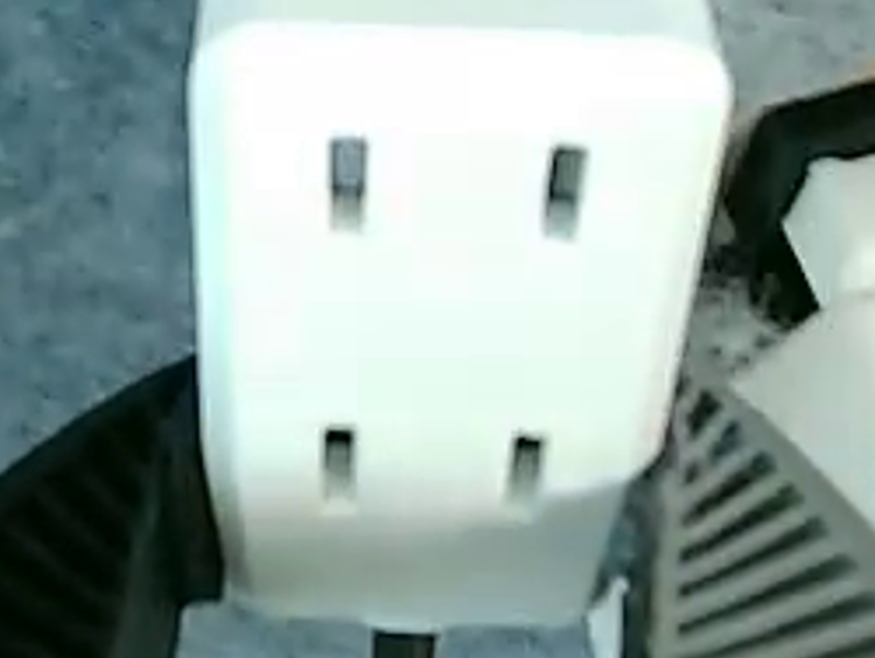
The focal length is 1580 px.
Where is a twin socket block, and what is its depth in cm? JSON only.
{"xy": [453, 194], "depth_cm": 10.2}
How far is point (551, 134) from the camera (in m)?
0.10
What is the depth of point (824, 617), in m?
0.10
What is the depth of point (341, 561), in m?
0.12
